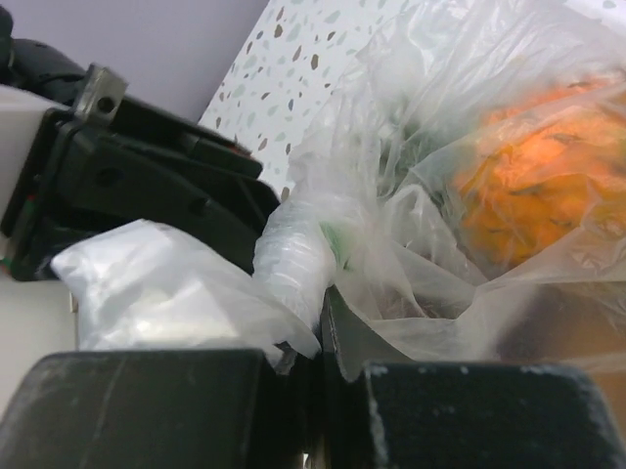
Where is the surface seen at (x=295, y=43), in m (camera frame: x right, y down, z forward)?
(-0.032, -0.250, 0.485)

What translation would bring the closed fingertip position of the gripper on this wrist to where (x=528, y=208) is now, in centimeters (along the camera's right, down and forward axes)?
(9.8, -3.3, 2.9)

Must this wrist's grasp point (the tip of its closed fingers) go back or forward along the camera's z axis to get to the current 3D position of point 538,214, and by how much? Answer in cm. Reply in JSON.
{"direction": "forward", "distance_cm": 2.6}

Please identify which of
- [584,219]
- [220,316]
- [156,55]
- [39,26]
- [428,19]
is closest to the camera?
[220,316]

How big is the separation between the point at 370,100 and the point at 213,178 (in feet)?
0.387

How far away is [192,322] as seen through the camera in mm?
68

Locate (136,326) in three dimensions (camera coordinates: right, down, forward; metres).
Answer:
(-0.032, 0.015, 0.066)

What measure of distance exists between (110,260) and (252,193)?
120 millimetres

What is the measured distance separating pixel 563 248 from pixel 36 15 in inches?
26.57

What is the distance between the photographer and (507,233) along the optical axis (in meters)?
0.187

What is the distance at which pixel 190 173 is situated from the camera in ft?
0.517

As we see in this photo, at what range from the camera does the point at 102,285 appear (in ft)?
0.236

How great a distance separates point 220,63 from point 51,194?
60.0 cm

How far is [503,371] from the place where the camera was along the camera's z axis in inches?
1.29

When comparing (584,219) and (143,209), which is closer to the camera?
(143,209)

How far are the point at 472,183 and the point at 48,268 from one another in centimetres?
18.7

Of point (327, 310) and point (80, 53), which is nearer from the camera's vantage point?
point (327, 310)

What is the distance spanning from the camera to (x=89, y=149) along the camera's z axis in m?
0.117

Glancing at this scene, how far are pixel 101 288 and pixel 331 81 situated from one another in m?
0.400

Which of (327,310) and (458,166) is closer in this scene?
(327,310)

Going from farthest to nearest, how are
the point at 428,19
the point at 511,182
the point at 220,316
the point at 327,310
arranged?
the point at 428,19 → the point at 511,182 → the point at 327,310 → the point at 220,316

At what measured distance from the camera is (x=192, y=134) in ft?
0.560

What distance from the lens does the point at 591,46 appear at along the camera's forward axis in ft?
0.597

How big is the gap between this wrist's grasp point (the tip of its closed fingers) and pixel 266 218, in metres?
0.059

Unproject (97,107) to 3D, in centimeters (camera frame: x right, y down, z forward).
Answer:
(-7.6, -4.5, 13.0)

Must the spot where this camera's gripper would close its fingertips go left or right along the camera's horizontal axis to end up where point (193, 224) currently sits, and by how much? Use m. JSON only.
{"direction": "left", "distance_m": 0.047}

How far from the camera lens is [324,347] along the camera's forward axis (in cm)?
8.3
